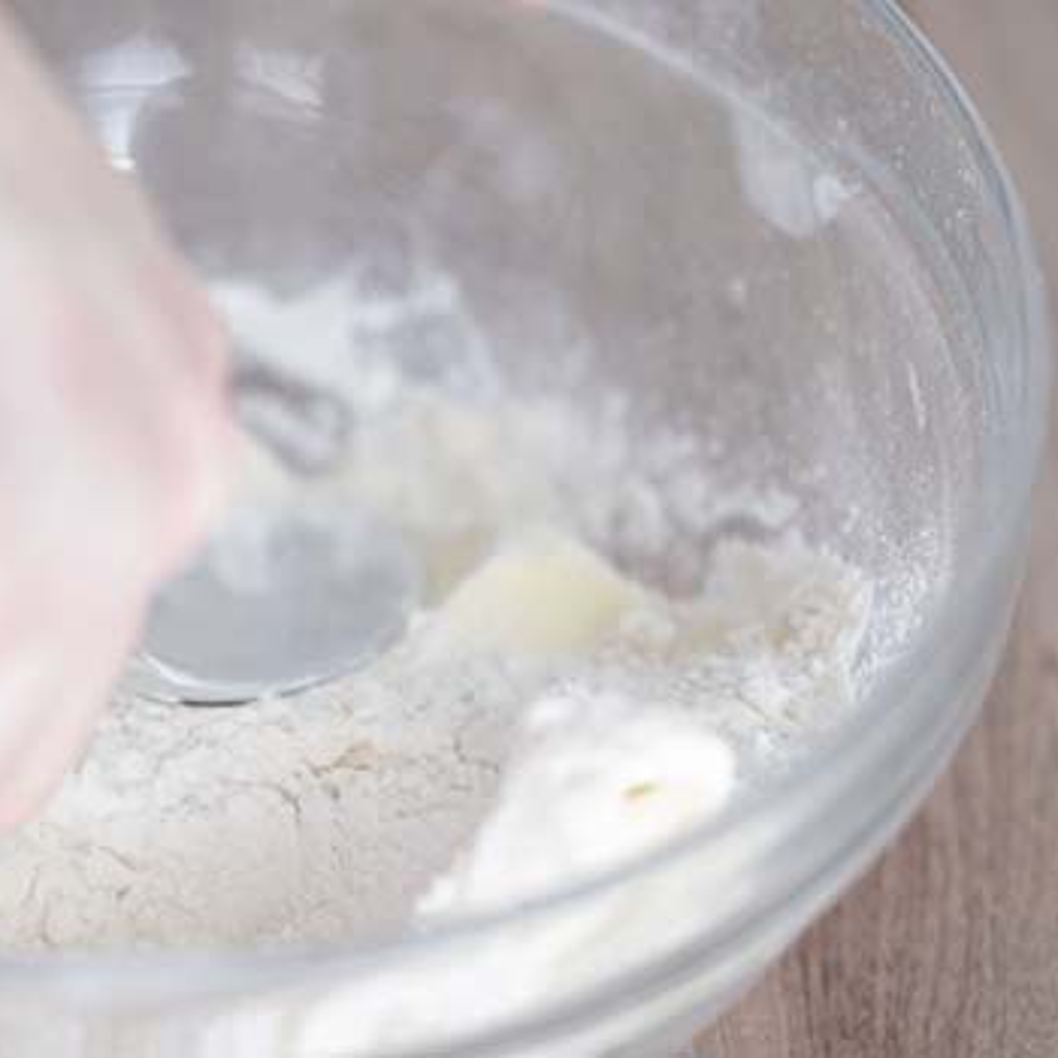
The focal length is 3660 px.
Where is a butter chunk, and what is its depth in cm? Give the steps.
Location: (533, 603)
Edges: (424, 633), (642, 587)
Size in the image = sqrt((642 - 424)^2 + (633 - 587)^2) = 223 px
Physical size: about 2.9 cm
Distance = focal length * physical size / size in the image = 3660 * 2.9 / 223 = 47.6 cm
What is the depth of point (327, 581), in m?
0.50
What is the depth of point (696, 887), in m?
0.36
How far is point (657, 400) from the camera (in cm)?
50.6
